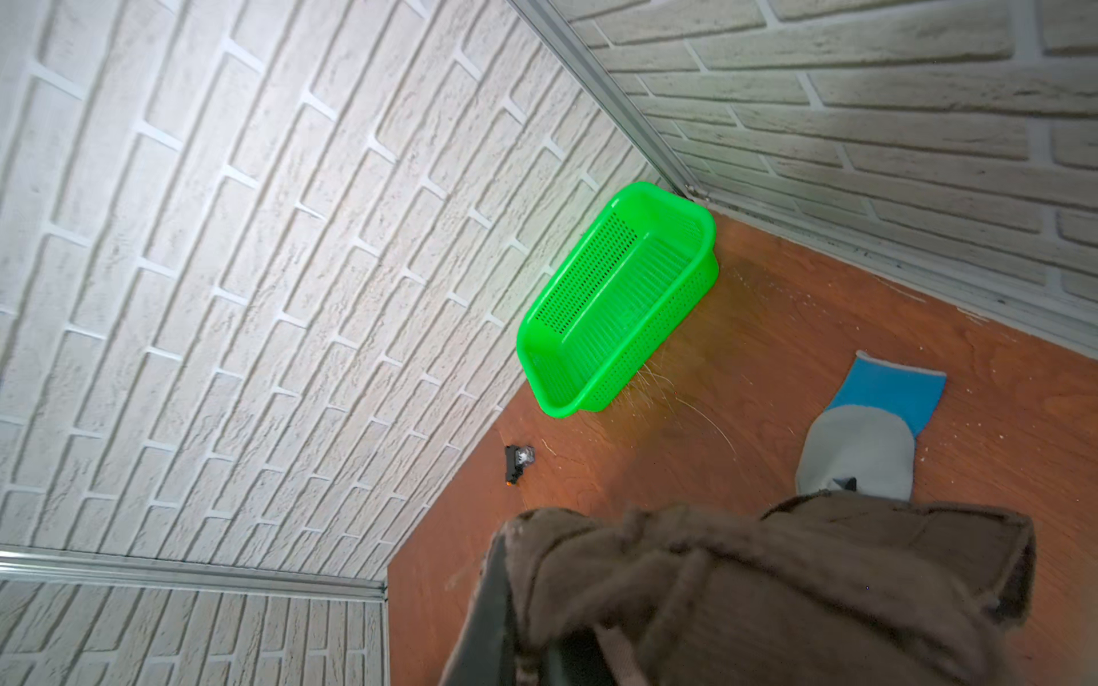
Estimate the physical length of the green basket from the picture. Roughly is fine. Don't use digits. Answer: Fifteen inches.
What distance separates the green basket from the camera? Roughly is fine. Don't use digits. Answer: Twenty-nine inches.
